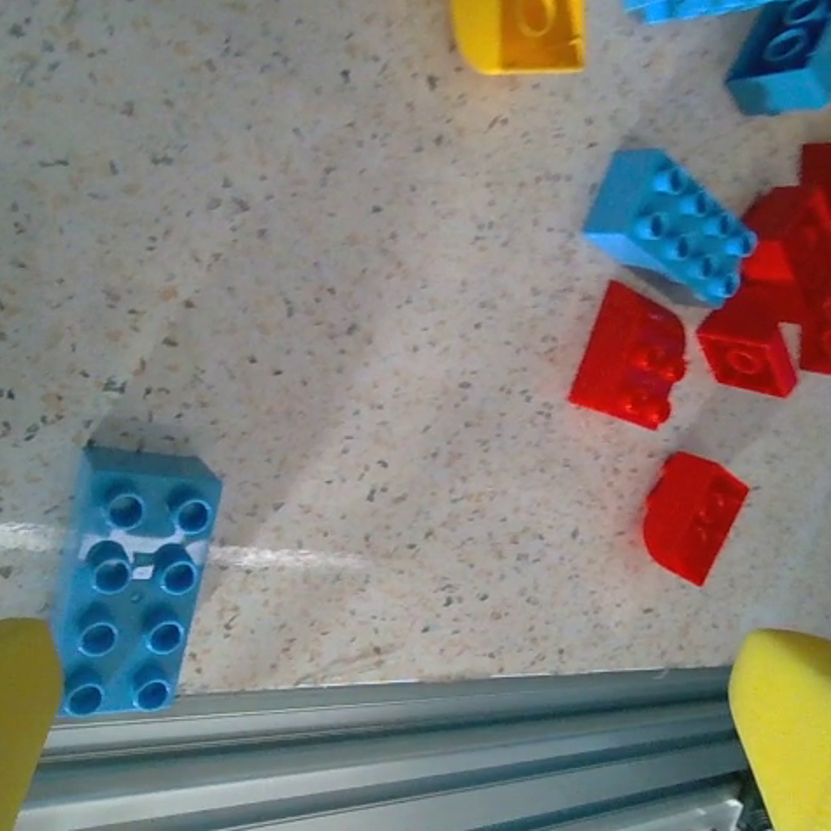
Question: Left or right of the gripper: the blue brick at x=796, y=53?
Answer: Right

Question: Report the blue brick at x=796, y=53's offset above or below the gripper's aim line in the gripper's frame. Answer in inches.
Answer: 3.0 in up

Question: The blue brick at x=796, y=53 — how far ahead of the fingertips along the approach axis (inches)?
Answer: 8.0 in

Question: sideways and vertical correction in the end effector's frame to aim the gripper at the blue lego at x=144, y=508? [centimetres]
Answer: 5.9 cm left and 2.1 cm down

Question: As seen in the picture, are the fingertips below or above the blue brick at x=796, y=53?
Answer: Below

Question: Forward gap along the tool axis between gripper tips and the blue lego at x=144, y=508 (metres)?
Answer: 0.064 m

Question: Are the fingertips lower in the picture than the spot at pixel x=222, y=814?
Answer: No

